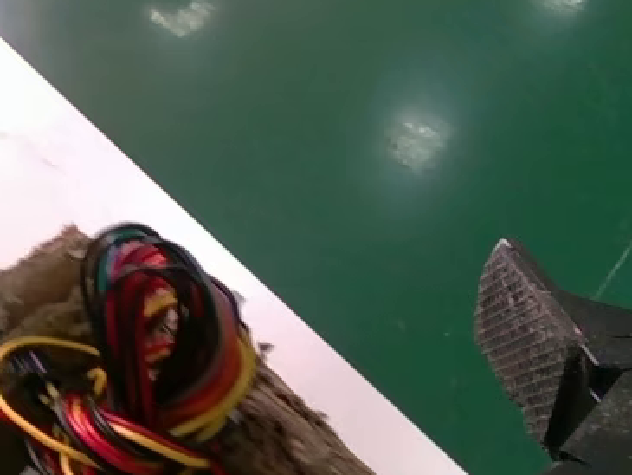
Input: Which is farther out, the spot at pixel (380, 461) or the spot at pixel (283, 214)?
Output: The spot at pixel (283, 214).
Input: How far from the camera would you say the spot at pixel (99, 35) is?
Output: Approx. 1.8 metres.
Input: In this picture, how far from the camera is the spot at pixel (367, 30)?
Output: Approx. 1.8 metres.
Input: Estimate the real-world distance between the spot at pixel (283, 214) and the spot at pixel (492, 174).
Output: Approx. 0.4 metres.
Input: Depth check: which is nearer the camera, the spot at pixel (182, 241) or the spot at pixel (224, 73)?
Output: The spot at pixel (182, 241).
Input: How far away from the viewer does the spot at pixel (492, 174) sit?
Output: Approx. 1.5 metres.
